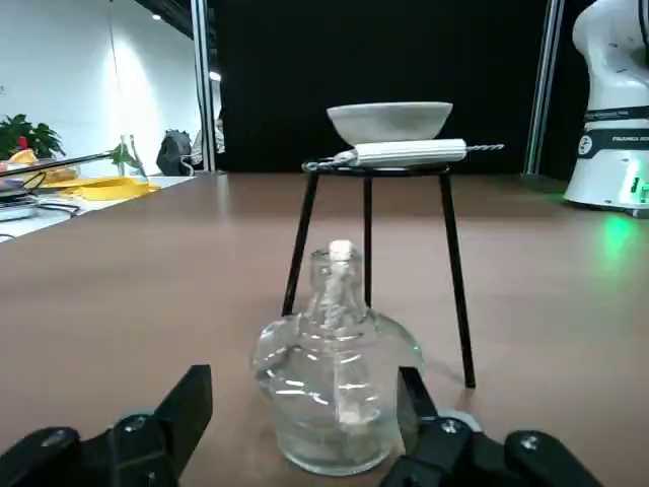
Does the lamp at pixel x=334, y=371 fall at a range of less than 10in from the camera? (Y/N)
Y

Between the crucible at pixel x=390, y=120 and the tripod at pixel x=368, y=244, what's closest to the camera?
the crucible

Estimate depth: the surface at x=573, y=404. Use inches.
Looks like 8.5in.

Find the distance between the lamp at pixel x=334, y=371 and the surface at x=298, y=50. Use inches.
It's about 52.5in.

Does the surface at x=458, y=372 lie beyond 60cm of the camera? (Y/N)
N

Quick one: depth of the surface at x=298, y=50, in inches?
It's 50.5in away.

